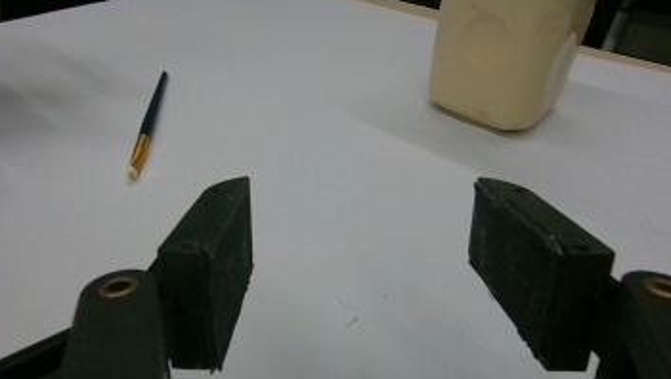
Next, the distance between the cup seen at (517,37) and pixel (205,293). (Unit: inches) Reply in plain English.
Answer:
approx 10 inches
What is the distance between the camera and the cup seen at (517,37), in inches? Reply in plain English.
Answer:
10 inches.
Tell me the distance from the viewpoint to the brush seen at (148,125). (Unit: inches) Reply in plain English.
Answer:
11 inches from the camera.
